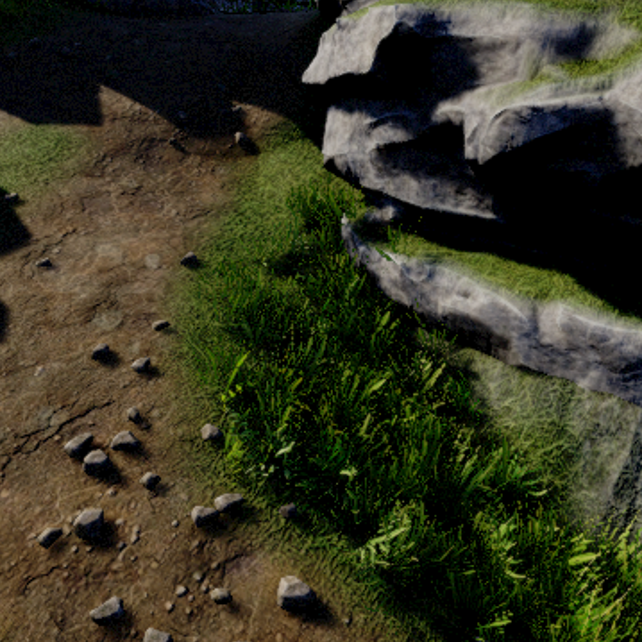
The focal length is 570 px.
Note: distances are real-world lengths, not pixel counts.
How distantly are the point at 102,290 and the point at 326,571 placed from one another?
184 inches

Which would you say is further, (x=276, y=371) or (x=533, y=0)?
(x=276, y=371)

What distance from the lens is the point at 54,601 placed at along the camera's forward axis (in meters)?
5.29

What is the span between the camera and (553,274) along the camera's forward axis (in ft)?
23.1

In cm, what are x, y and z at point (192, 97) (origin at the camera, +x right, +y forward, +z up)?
(-287, 1205, 500)

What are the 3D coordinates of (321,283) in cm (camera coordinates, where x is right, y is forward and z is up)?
(0, 857, 62)

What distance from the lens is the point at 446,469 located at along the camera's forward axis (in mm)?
6950

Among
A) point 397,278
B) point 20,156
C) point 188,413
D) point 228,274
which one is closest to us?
point 188,413

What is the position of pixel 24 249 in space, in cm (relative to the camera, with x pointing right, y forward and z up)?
(-436, 834, 110)

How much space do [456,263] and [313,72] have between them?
3.83 meters

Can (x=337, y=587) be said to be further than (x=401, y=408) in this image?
No

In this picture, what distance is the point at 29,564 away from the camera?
545cm

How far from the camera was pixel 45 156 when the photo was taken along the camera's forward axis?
10.2m

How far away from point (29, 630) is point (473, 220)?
6213mm

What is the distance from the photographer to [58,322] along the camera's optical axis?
24.5ft

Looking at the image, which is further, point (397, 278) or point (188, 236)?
point (188, 236)

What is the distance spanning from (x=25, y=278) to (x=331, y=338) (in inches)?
169

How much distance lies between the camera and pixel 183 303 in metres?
8.17

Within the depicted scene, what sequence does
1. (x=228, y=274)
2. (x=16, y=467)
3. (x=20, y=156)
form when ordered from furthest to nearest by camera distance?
(x=20, y=156)
(x=228, y=274)
(x=16, y=467)

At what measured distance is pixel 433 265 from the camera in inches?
303

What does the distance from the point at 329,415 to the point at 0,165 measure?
7.37 meters

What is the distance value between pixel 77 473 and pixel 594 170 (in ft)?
20.3

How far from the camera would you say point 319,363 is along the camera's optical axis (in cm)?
759
